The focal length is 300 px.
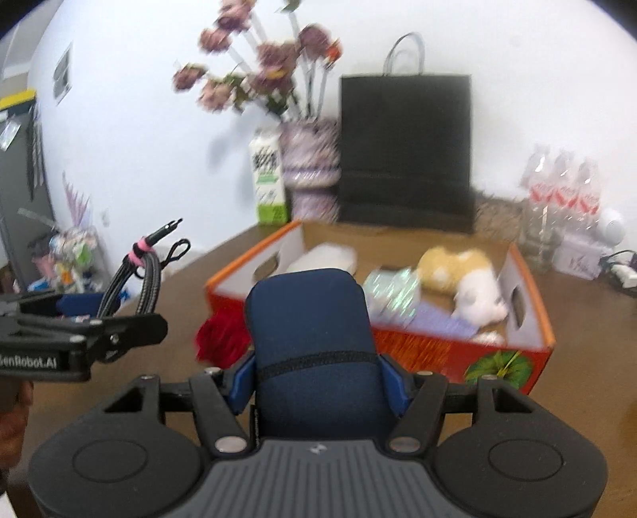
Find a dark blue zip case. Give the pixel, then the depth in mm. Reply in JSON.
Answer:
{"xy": [311, 319], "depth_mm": 119}

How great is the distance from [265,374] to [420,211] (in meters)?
0.50

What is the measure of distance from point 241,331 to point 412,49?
64.0cm

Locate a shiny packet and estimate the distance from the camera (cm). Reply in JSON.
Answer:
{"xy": [392, 291], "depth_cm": 30.5}

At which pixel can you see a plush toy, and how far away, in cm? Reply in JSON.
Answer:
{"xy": [466, 275], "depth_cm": 33.7}

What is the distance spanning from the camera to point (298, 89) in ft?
1.81

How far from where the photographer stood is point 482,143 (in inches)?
19.75

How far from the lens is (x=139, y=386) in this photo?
2.97 inches

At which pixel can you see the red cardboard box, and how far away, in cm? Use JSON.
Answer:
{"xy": [514, 359], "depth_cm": 19.2}

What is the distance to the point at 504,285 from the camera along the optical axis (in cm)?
34.8

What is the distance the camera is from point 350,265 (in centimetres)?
41.5

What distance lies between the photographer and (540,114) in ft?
1.33

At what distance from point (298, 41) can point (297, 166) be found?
0.26 meters

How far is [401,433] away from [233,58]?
916 millimetres

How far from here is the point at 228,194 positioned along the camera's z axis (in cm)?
85.5

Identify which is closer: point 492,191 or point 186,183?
point 492,191

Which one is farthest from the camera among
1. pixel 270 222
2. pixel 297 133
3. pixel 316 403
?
pixel 270 222

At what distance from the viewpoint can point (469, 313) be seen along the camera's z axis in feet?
0.99

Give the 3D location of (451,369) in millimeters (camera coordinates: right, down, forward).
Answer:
(109, 68, 221)

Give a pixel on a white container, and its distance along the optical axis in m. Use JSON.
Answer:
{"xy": [327, 257], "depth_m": 0.411}

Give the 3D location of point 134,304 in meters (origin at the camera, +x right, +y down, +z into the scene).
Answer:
(-0.303, 0.027, 0.417)

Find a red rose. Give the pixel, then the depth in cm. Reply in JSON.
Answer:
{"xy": [219, 343], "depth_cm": 25.8}

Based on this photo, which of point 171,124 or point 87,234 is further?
point 87,234
